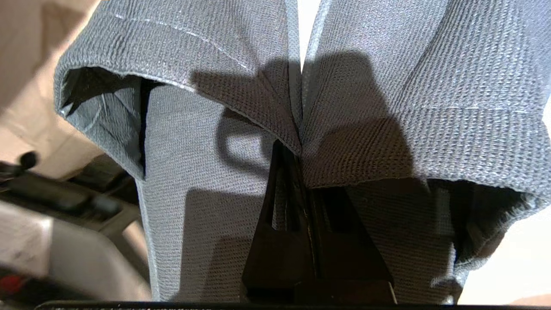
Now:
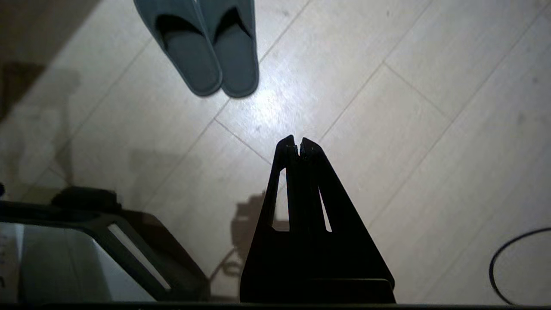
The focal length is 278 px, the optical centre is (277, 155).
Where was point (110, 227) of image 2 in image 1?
[125, 231]
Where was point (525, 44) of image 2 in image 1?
out of view
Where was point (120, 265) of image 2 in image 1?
[129, 277]
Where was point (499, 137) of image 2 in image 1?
out of view
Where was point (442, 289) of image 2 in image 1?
out of view
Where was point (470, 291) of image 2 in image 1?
out of view
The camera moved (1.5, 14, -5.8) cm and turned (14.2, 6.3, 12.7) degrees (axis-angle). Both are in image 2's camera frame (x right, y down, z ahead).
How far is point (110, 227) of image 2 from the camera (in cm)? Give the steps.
Match in image 1: (125, 231)
Lens distortion: small
Corrected for the turn = (125, 231) rotated by (-14.2, -6.3, -12.7) degrees = (93, 365)
Disparity in y = 365 - 227 = 138 px
Pixels from centre = 365 - 155 = 210 px
Depth = (focal length * move down - pixels from centre * move ahead) / disparity = (278 * 14 - 210 * (-5.8)) / 138 = (3892 - (-1218)) / 138 = 5110 / 138 = 37.0 cm
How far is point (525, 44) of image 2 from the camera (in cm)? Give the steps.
Match in image 1: out of view, so can't triangulate
Depth by eye ~ 58.7 cm
